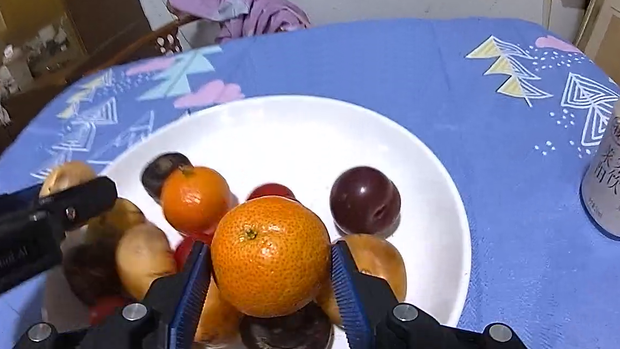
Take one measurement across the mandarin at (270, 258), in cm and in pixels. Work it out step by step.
Actual size ≈ 4.4 cm
Opposite edges: (270, 196), (270, 316)
Size in the image = 316 − 196 = 120 px
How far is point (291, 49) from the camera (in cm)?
40.7
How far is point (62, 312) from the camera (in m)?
0.16
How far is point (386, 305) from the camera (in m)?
0.08
